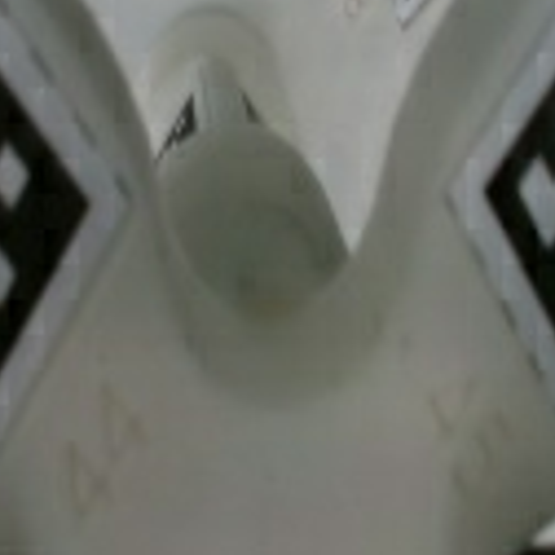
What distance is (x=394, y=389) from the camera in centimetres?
6.9

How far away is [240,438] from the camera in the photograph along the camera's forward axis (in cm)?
6.8

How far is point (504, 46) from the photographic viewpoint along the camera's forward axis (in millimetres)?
61

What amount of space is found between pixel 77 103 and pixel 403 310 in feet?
0.105

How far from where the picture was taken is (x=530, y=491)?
75 mm

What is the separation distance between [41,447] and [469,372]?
41 millimetres

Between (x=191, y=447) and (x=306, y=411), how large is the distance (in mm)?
11

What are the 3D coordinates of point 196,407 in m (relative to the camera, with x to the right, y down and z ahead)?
(-0.008, 0.007, 0.066)

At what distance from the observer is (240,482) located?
0.069 m

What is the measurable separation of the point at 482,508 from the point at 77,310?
43mm

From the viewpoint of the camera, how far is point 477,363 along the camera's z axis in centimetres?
6.9

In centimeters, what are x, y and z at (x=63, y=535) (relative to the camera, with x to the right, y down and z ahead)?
(-2.1, 1.4, 6.8)

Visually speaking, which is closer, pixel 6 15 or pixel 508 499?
pixel 6 15

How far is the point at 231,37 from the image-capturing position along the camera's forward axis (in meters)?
0.159

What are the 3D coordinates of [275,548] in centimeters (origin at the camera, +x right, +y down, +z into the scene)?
(0.0, 1.6, 7.2)

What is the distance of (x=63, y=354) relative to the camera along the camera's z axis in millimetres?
62

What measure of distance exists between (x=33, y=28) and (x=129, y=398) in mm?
21

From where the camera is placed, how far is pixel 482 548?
7.6 centimetres
